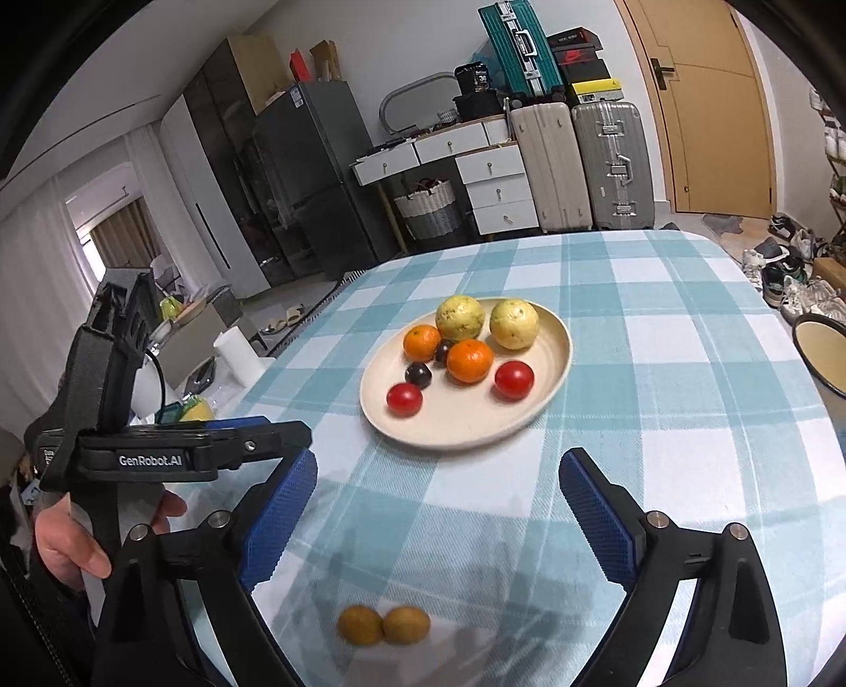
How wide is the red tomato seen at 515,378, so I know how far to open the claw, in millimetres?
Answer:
32
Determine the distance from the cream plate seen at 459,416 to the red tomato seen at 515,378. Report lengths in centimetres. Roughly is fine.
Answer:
6
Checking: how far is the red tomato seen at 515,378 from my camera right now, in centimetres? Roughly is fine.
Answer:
25
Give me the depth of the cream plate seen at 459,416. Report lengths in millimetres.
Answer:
272
